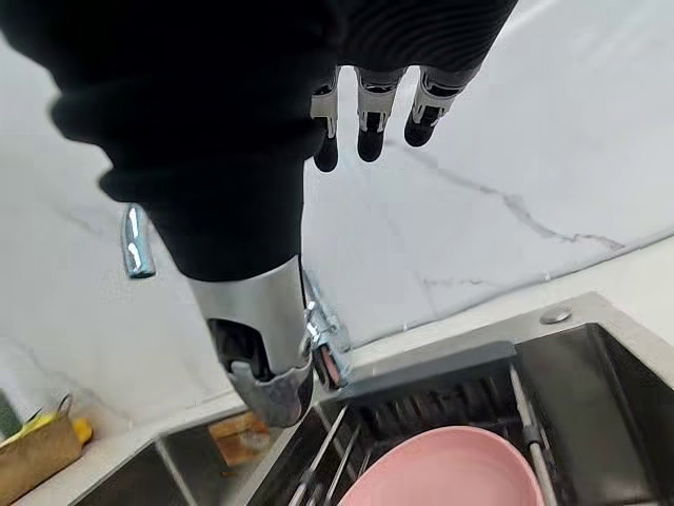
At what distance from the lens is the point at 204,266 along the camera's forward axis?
6.5cm

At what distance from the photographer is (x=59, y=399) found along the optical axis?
2.618 ft

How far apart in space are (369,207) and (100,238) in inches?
22.30

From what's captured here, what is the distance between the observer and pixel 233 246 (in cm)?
6.2

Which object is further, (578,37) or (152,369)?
(152,369)

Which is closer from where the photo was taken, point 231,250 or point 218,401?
point 231,250

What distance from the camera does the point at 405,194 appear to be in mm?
477

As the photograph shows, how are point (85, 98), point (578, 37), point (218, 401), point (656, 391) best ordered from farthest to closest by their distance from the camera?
point (218, 401) > point (578, 37) > point (656, 391) > point (85, 98)

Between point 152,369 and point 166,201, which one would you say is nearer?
point 166,201

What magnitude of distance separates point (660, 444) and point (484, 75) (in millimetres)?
437

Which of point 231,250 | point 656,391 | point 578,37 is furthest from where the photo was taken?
point 578,37

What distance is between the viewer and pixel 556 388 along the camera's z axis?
0.238 m

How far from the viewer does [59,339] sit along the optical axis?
763 mm

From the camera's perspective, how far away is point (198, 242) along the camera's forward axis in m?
0.061

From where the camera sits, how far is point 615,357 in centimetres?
21.3

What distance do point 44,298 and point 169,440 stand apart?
19.14 inches

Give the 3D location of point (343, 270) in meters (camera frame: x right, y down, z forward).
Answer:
(0.025, 0.008, 0.520)

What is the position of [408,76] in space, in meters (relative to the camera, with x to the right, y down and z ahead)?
(0.114, -0.273, 0.459)

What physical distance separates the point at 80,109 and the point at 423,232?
46.5 cm

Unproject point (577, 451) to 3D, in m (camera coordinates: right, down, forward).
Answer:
(0.187, 0.140, 0.237)

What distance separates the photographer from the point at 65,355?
764 mm

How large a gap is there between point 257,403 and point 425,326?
1.322 feet

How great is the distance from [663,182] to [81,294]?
3.371 feet
